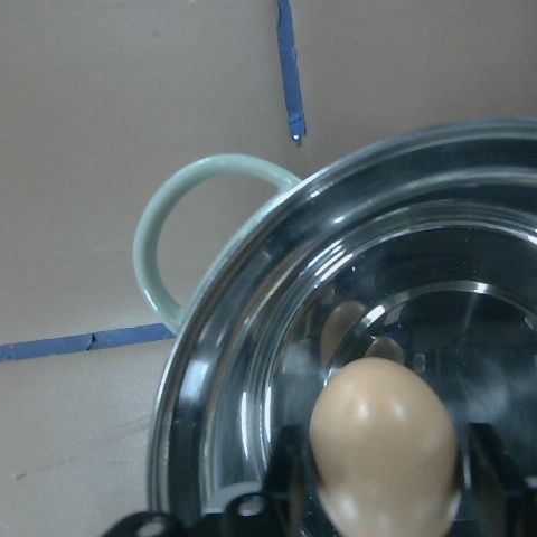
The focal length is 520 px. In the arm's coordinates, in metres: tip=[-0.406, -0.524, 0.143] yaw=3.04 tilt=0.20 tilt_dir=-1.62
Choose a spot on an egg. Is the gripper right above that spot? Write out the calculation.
Egg: pixel (383, 436)
Spot straight below the gripper: (383, 456)
Error right in the picture ≈ -0.001 m
Error up in the picture ≈ 0.007 m
Picture right, in the arm's axes = (cos(yaw), sin(yaw)) = (cos(3.04), sin(3.04)) = (-0.995, 0.101)
Picture up, in the arm's axes = (-sin(yaw), cos(yaw)) = (-0.101, -0.995)
Move = error right × picture right + error up × picture up = -0.001 × (-0.995, 0.101) + 0.007 × (-0.101, -0.995) = (0.000, -0.007) m
Goal = tip + move = (-0.406, -0.524) + (0.000, -0.007) = (-0.406, -0.531) m
Length of the move = √(0.000² + (-0.007)²) = 0.007 m
Lined up (within 0.02 m)? 0.007 < 0.02, so yes
